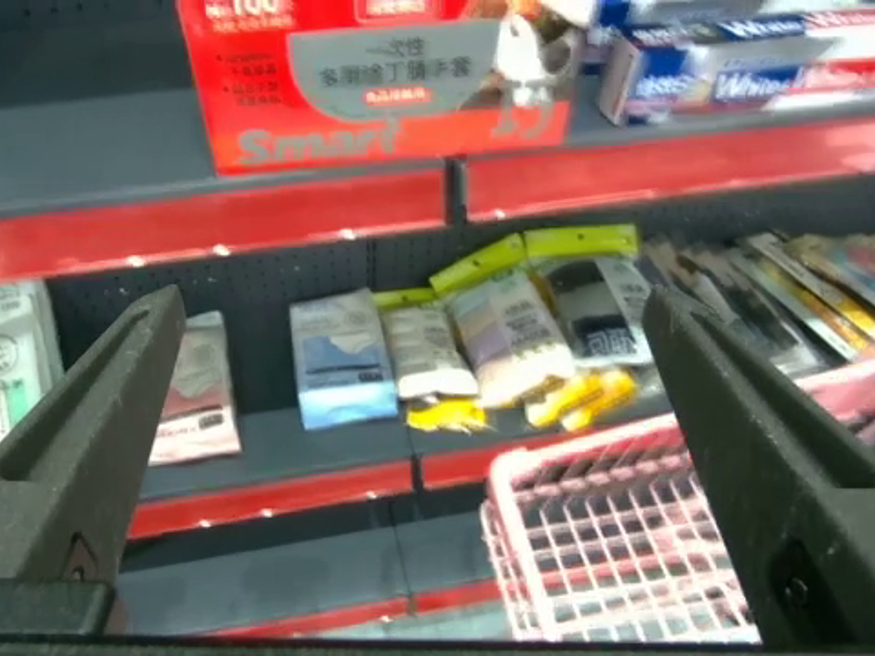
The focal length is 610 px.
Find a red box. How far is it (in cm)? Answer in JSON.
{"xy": [343, 81], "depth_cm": 34.8}
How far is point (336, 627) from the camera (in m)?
1.003
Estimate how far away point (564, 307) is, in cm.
75.3
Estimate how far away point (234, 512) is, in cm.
71.3
